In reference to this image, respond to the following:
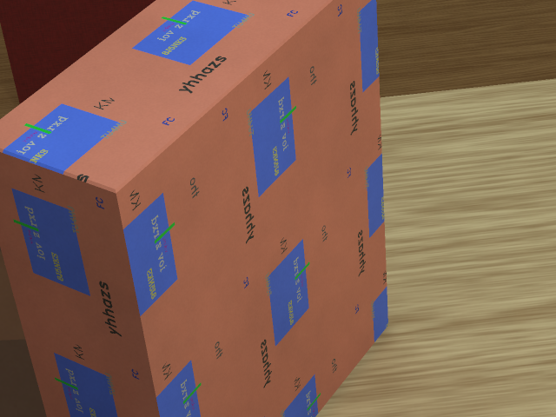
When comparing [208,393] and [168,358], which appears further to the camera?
[208,393]

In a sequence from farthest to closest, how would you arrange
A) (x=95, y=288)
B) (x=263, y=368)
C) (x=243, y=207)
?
1. (x=263, y=368)
2. (x=243, y=207)
3. (x=95, y=288)

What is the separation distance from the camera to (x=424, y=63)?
2174 millimetres

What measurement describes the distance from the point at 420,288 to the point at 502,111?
15.8cm

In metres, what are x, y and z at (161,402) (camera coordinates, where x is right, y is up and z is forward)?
(-0.041, -0.068, 0.465)

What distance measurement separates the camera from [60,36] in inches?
81.06

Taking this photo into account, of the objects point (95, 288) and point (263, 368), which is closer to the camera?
point (95, 288)

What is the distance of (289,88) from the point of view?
478 mm

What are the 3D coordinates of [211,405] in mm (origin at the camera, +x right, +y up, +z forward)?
(-25, -74, 497)

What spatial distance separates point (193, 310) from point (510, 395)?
0.610ft

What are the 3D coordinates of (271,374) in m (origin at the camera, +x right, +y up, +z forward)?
(-0.003, -0.067, 0.533)

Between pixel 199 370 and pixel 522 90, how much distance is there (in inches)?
14.21

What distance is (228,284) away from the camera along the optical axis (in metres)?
0.481

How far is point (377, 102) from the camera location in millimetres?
544

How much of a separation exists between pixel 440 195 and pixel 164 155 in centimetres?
30.6

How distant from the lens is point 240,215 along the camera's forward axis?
474 mm

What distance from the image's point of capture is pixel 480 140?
737 mm

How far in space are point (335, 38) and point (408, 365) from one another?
178 millimetres

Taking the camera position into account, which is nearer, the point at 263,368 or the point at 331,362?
the point at 263,368

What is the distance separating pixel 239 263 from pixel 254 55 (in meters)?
0.078

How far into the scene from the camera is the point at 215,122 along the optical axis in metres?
0.442

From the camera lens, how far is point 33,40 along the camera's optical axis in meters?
2.060

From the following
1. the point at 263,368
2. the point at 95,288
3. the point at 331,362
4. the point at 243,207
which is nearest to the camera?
the point at 95,288
